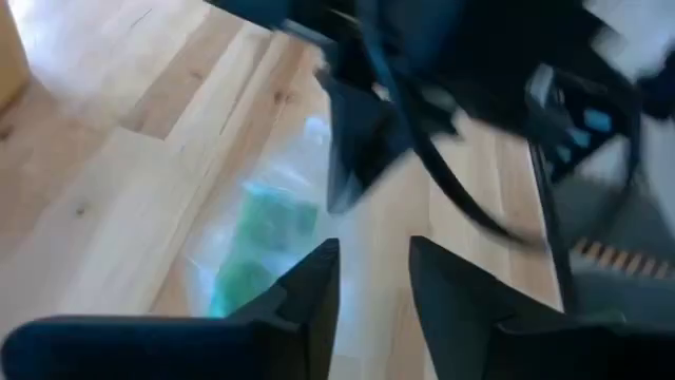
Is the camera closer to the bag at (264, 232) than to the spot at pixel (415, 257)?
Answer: Nope.
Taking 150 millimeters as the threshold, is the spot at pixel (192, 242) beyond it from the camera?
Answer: Yep.
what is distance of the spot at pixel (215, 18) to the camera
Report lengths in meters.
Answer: Around 0.442 meters.
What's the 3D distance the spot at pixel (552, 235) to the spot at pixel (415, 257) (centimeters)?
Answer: Around 35.1 centimeters.
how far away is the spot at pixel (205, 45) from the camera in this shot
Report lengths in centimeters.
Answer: Around 40.7 centimeters.
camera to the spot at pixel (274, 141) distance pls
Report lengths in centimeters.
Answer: Around 35.7 centimeters.
